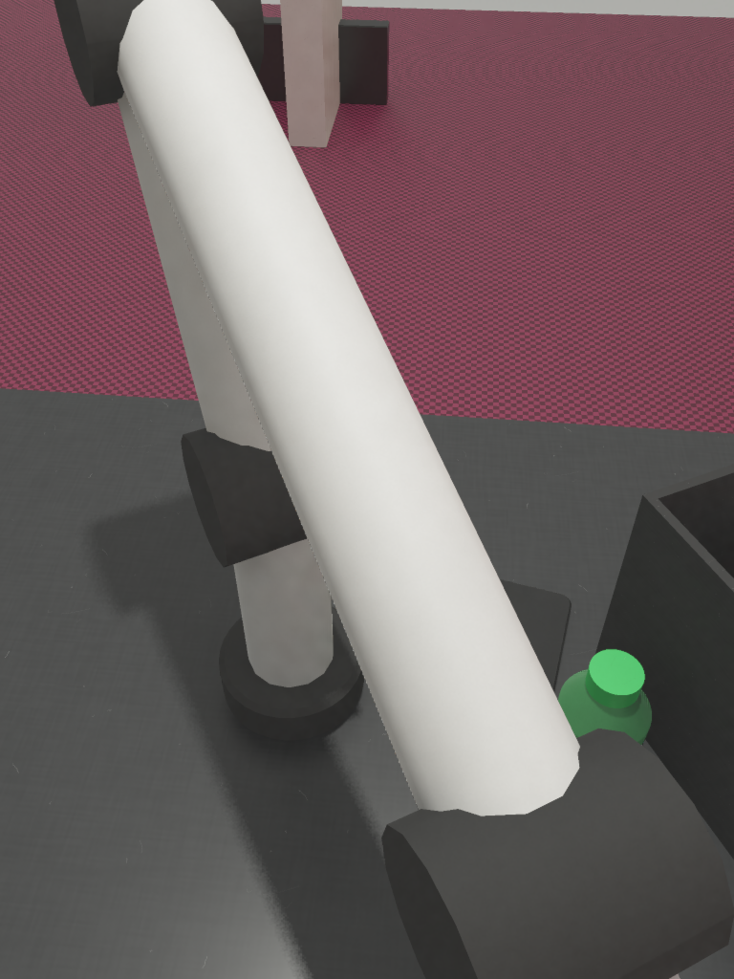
Please give distance of the spot at [356, 506] from the spot at [330, 366]. Report lengths in metres. Just the number.
=> 0.053
what depth is the spot at [367, 339] at
Report lengths in metres. Just the number.
=> 0.332
Which object, the spot at [225, 391] or the spot at [221, 55], has more distance to the camera?
=> spot at [225, 391]
